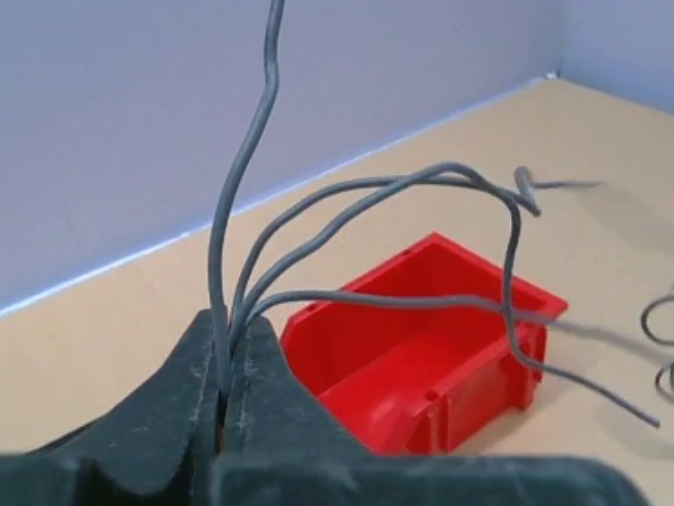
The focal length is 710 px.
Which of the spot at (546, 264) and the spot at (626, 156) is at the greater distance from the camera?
The spot at (626, 156)
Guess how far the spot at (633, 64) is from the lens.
Approx. 87.5 cm
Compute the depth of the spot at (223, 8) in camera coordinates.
Approx. 64.0 cm
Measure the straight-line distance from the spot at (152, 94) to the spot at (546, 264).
Approx. 38.3 cm
